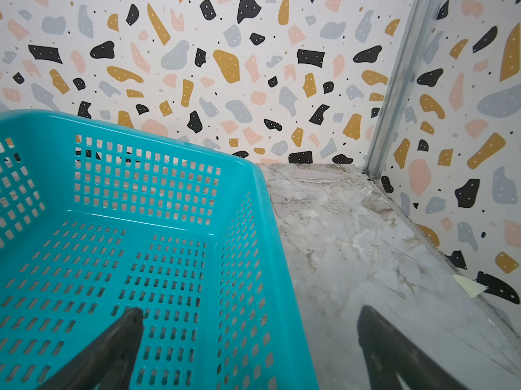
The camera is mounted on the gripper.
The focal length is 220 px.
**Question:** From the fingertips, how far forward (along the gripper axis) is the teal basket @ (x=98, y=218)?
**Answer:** Approximately 17.0 cm.

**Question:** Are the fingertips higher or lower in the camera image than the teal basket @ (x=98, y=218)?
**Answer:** Lower.

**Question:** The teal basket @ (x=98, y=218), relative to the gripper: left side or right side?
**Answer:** Left.

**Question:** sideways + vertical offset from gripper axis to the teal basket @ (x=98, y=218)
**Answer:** 18.8 cm left; 6.2 cm down.

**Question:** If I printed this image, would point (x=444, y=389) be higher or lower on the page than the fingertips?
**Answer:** Lower.

